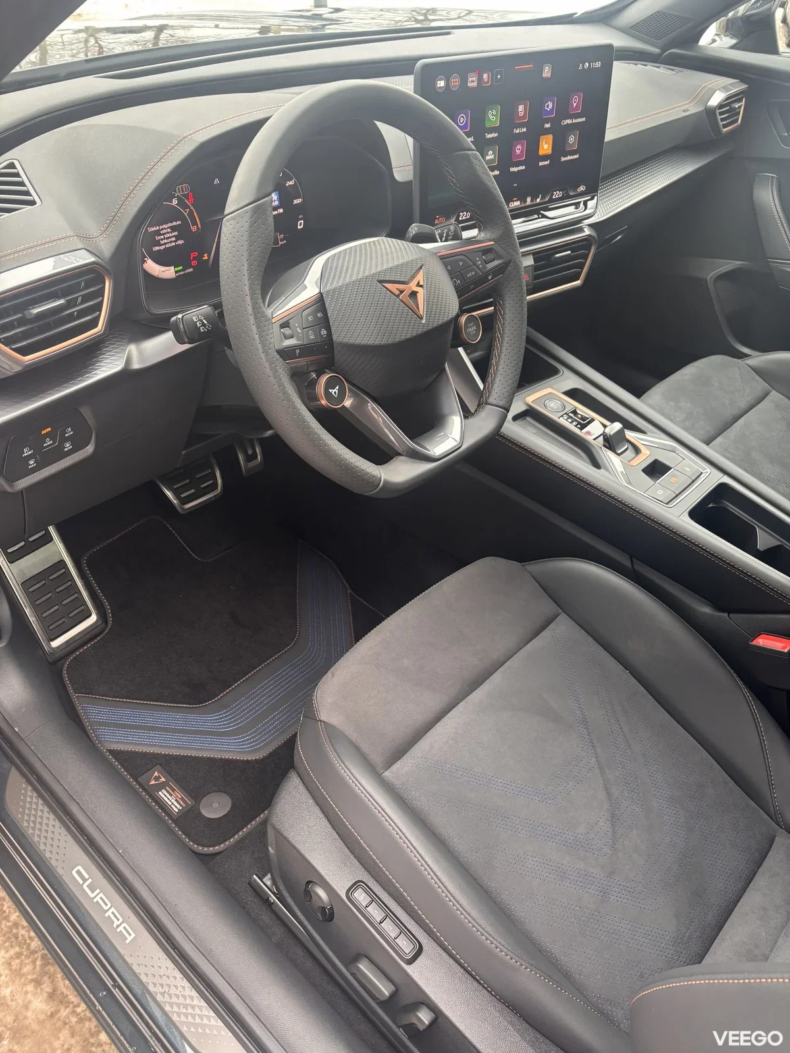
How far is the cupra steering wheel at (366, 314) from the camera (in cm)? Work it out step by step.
Opposite edges: (371, 81), (371, 496)
True size: about 39.4 cm
Size in the image = 496 - 81 = 415 px
Focal length: about 790 px
Distance = focal length * true size / size in the image = 790 * 39.4 / 415 = 75.0 cm
